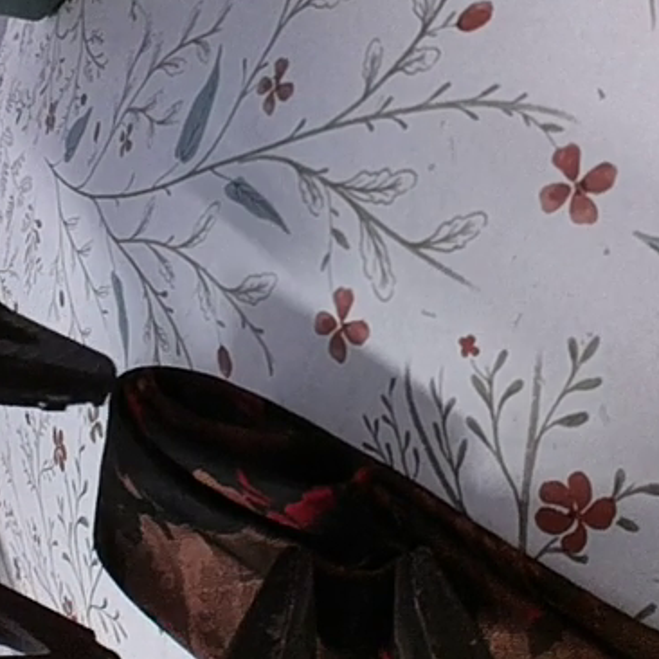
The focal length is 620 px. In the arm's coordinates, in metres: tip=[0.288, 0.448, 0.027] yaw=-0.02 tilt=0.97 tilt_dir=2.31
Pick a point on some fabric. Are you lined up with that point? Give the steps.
Fabric: pixel (506, 159)
Going straight down, the gripper lands at: (355, 573)
Error right in the image ≈ 0.025 m
Error up in the image ≈ 0.068 m
Image right, in the arm's axes = (cos(yaw), sin(yaw)) = (cos(-0.02), sin(-0.02)) = (1.000, -0.020)
Image up, in the arm's axes = (-sin(yaw), cos(yaw)) = (0.020, 1.000)
Move = error right * image right + error up * image up = 0.025 * (1.000, -0.020) + 0.068 * (0.020, 1.000) = (0.026, 0.068) m
New position = tip + move = (0.288, 0.448) + (0.026, 0.068) = (0.314, 0.516) m
Distance to move = sqrt(0.026^2 + 0.068^2) = 0.073 m
Lined up (within 0.02 m)? 0.073 >= 0.02, so no
